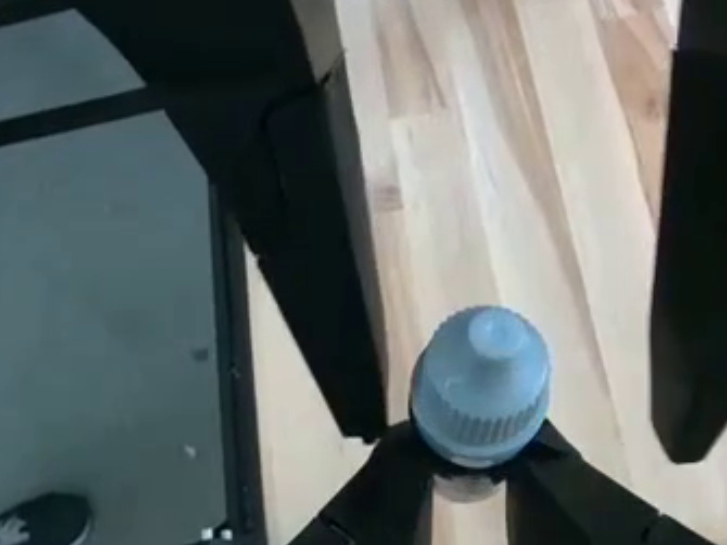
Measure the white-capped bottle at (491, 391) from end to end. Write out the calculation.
Real span ≈ 1.8 cm
Edge pixels: (419, 355), (545, 418)
Apparent span = sqrt((545 - 419)^2 + (418 - 355)^2) = 141 px
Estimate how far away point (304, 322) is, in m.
0.084
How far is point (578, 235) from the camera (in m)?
0.392
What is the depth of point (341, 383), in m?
0.089
